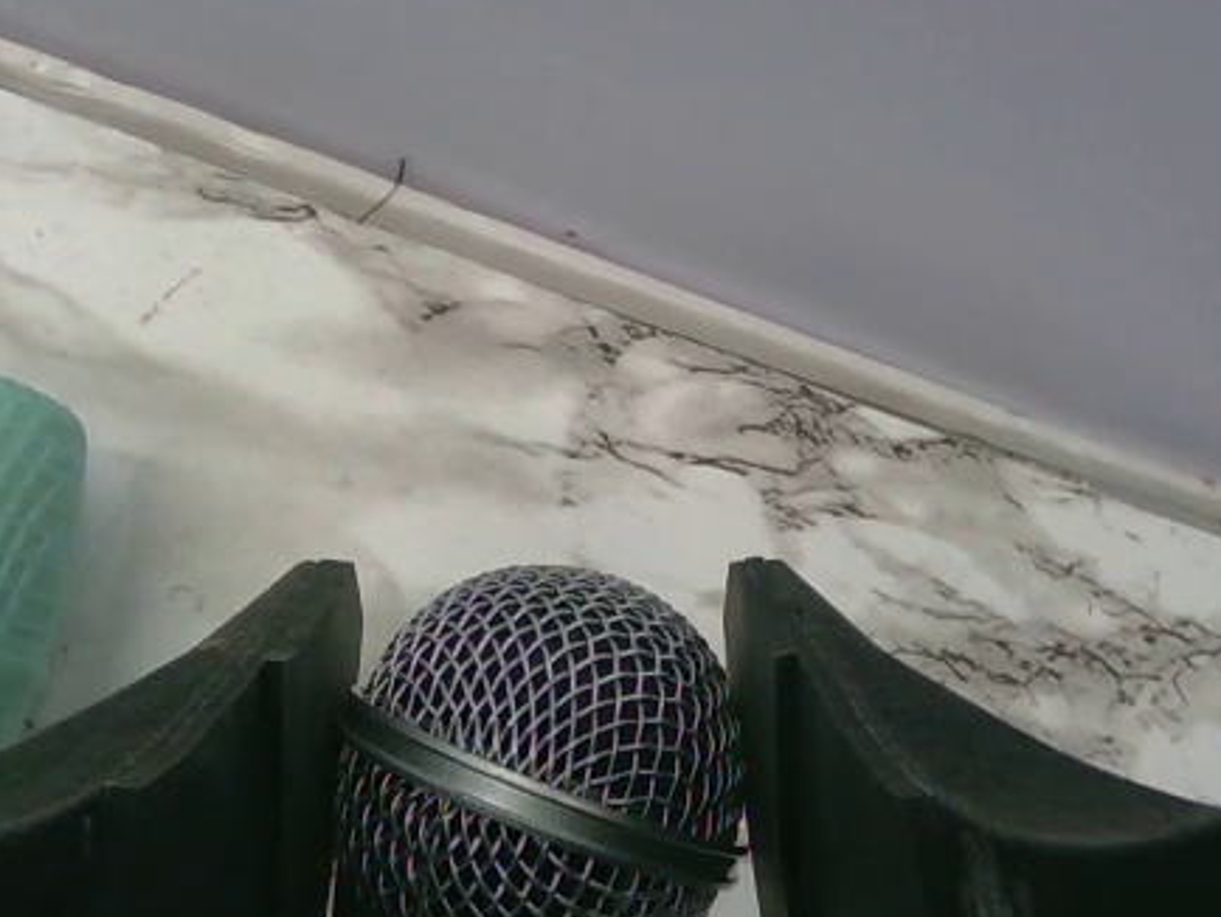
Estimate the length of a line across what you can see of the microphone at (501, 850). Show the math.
Physical span ≈ 4.1 cm
Opposite edges: (338, 823), (721, 887)
Span in the image = sqrt((721 - 338)^2 + (887 - 823)^2) = 388 px
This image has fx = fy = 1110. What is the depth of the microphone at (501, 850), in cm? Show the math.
Distance from the camera = focal length * physical span / span in the image = 1110 * 4.1 / 388 = 11.7 cm
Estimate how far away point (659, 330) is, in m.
0.228
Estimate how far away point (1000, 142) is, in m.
0.183
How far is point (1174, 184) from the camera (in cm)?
18.4
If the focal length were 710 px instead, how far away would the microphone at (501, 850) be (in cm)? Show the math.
Distance from the camera = focal length * physical span / span in the image = 710 * 4.1 / 388 = 7.5 cm
